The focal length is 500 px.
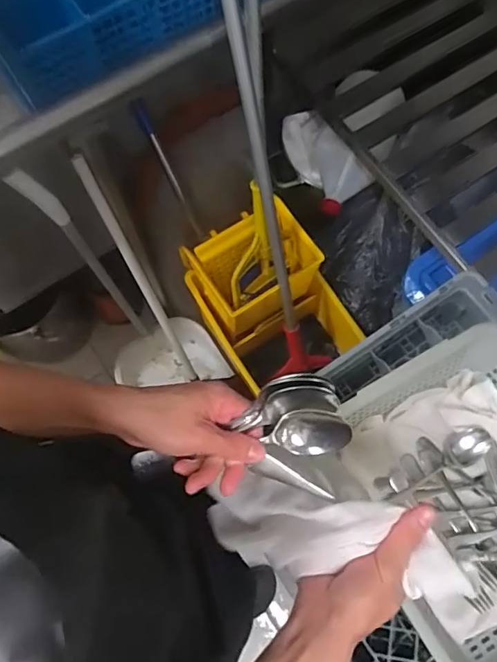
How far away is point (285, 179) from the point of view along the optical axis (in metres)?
1.211

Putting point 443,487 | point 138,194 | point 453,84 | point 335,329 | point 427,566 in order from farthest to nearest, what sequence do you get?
point 138,194, point 335,329, point 453,84, point 443,487, point 427,566

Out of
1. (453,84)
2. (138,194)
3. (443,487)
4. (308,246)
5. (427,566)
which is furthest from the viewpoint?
(138,194)

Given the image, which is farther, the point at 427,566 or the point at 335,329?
the point at 335,329

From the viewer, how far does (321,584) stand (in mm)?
397

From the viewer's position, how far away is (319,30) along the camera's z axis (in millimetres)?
1119

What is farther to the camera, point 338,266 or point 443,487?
point 338,266

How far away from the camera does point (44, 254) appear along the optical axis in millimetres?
882

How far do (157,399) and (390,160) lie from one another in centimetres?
72.2

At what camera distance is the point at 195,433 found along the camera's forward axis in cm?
40.5

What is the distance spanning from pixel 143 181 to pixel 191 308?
1.449ft

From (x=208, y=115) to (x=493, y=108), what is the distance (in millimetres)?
1013

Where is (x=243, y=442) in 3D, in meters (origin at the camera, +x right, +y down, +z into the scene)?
(-0.002, 0.096, 0.418)

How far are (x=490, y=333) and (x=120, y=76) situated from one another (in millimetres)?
590

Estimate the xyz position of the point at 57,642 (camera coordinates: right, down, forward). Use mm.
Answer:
(-98, 163, 257)

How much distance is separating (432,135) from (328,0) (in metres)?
0.379

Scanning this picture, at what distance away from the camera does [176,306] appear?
5.693ft

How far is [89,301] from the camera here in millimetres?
1369

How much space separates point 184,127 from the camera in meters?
1.748

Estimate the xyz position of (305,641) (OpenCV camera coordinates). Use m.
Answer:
(0.044, 0.236, 0.362)

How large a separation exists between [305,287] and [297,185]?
23.6 centimetres

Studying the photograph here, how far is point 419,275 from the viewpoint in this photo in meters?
1.046

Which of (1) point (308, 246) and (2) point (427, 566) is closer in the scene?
(2) point (427, 566)
